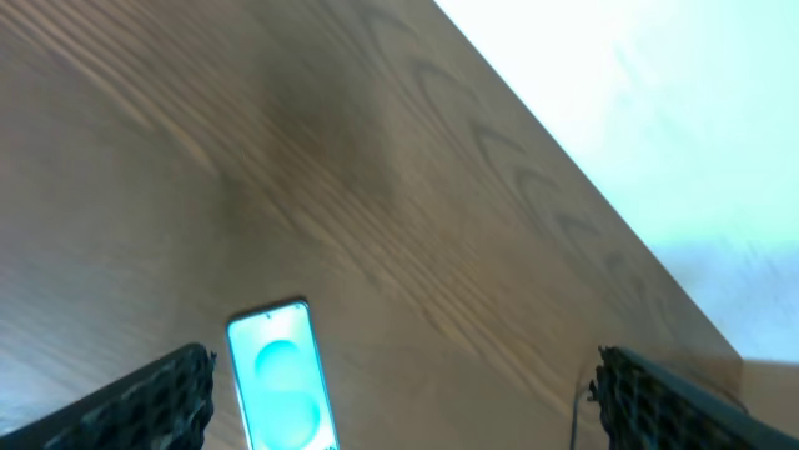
Q1. How far should I advance the hand so its fingertips are level with the phone? Round it.
A1. 17 centimeters

Q2. In the wrist view, how should the gripper be shifted to sit in line with the phone? Round it.
A2. Left 10 centimeters, then down 21 centimeters

